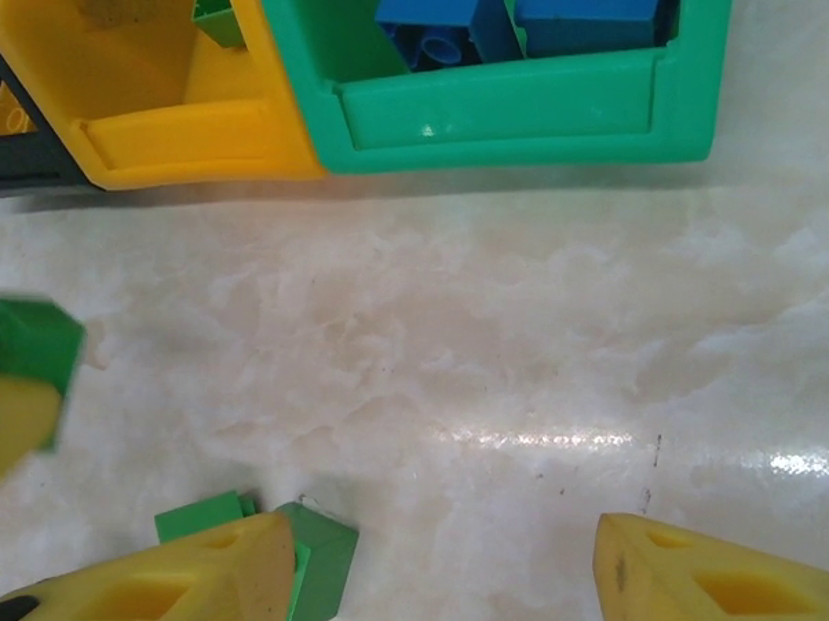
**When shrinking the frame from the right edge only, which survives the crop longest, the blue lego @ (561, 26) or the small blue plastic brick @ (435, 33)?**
the small blue plastic brick

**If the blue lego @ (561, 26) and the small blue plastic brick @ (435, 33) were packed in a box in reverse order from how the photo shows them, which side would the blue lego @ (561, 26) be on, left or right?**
left

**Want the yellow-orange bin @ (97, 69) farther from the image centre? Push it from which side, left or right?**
right

